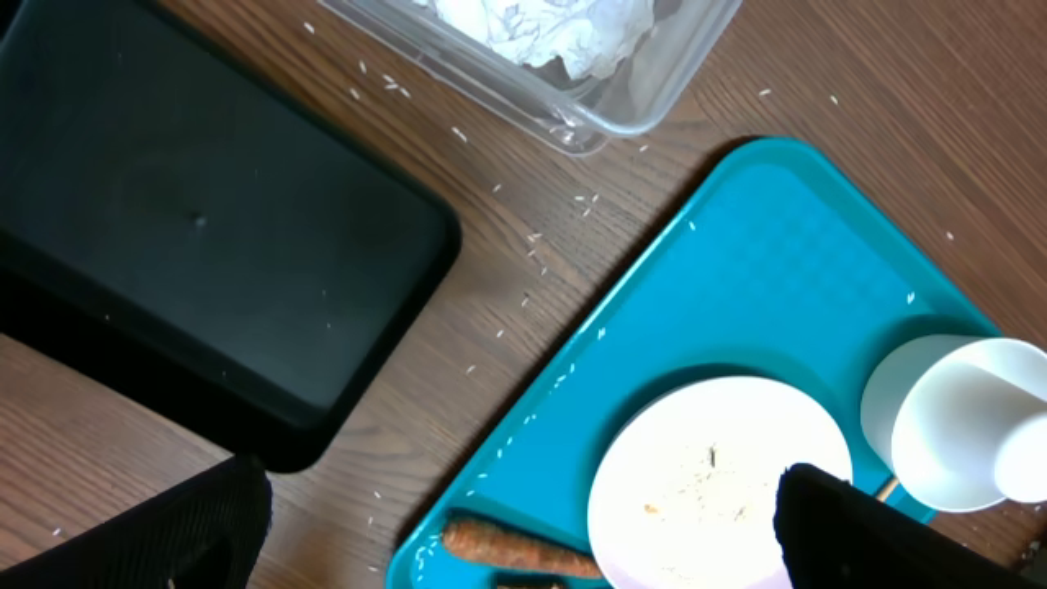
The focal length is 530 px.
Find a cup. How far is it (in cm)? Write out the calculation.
Position in the image: (954, 400)
Edges: (953, 336), (953, 511)
Size in the image = 511 − 336 = 175 px
Real size ≈ 11.6 cm
Depth = focal length × real size ÷ size in the image = 530 × 11.6 ÷ 175 = 35.1 cm
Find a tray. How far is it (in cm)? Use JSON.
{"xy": [779, 287], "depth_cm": 35.1}
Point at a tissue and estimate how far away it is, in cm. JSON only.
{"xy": [583, 31], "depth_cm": 29.0}
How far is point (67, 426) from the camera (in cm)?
32.4
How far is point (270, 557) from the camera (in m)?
0.36
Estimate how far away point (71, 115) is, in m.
0.29
